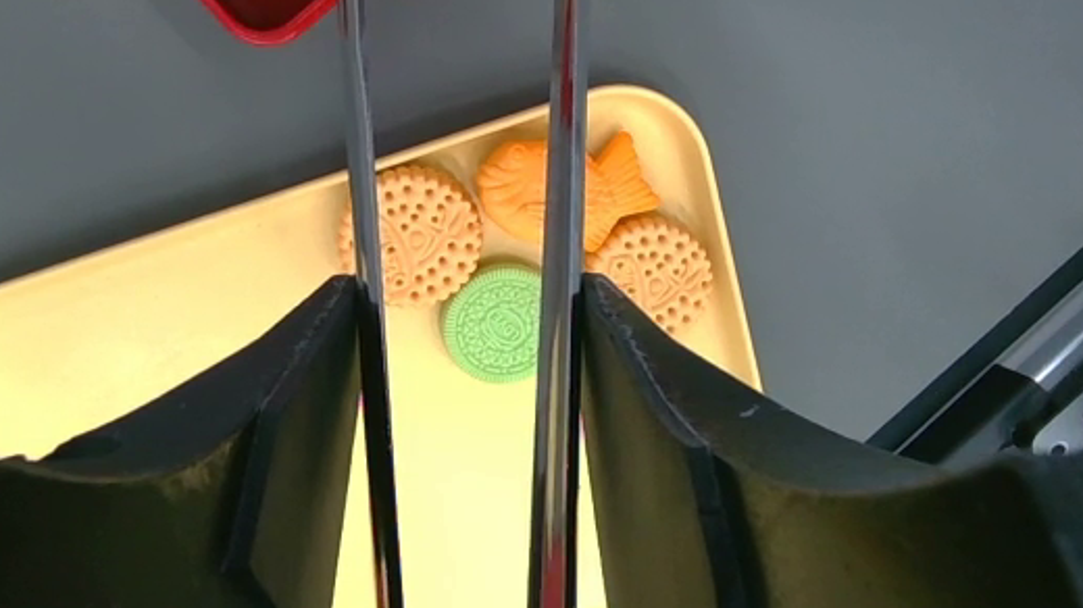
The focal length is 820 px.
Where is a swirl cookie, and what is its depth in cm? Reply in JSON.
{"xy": [432, 230], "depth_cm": 27.2}
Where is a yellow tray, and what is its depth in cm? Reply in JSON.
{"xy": [23, 365], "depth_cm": 27.4}
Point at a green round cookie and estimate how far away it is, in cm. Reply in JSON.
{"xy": [490, 319], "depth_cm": 28.6}
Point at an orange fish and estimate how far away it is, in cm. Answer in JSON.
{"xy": [515, 178], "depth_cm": 26.6}
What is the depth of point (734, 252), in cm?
30.5
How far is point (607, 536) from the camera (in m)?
0.118
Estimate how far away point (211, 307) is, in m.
0.278
